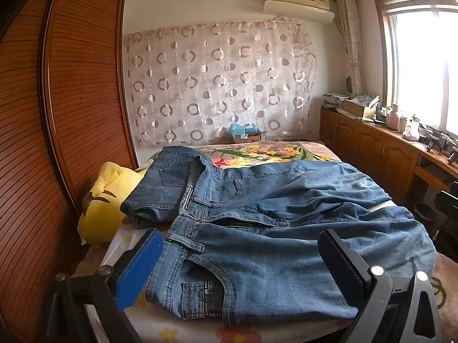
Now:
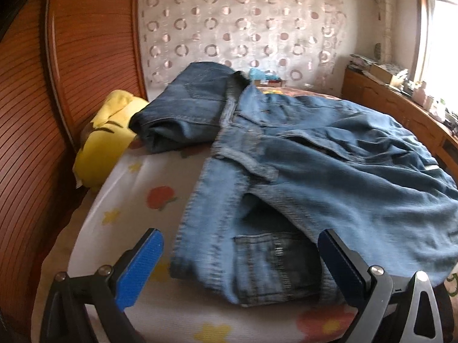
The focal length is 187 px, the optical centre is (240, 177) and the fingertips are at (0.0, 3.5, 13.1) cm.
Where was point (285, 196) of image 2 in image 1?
[209, 260]
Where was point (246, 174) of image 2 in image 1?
[185, 249]
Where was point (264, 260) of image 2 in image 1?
[197, 295]
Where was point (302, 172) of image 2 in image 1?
[222, 244]
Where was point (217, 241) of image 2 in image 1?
[169, 284]
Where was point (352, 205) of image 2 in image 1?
[263, 262]
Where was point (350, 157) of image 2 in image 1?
[275, 223]
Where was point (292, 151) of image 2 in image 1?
[216, 232]
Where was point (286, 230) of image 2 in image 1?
[213, 280]
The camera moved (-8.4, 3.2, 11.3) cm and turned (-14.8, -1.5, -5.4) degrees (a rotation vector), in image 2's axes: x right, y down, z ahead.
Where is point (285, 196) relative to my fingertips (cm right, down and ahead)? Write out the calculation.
Same point in image 1: (209, 260)
Lens distortion: small
With the camera's turn undone = (209, 260) rotated by (14.8, 1.5, 5.4) degrees = (211, 204)
Disparity in x = 211 - 285 = -74 px
Pixels from centre = 211 - 240 = -29 px
Depth = (focal length * move right - pixels from centre * move ahead) / disparity = (187 * (-8.4) - (-29) * 11.3) / (-74) = (-1570.8 - (-327.7)) / (-74) = -1243.1 / (-74) = 16.8 cm
Right of the camera = (x - centre x) * depth / focal length = (285 - 240) * 16.8 / 187 = 4.0 cm
Down from the camera = (y - centre y) * depth / focal length = (196 - 177) * 16.8 / 187 = 1.7 cm
From the fingertips = (right, down, depth) - fingertips = (4.0, 1.7, 16.8) - (0.0, 3.5, 13.1) = (4.0, -1.8, 3.7) cm
Between the fingers? no
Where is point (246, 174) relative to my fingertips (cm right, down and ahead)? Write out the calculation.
Same point in image 1: (185, 249)
Lens distortion: too large to triangulate
Depth: about 15.8 cm
Right of the camera = (x - centre x) * depth / focal length = (246 - 240) * 15.8 / 187 = 0.5 cm
Down from the camera = (y - centre y) * depth / focal length = (174 - 177) * 15.8 / 187 = -0.3 cm
From the fingertips = (right, down, depth) - fingertips = (0.5, -0.3, 15.8) - (0.0, 3.5, 13.1) = (0.5, -3.8, 2.7) cm
Between the fingers? no
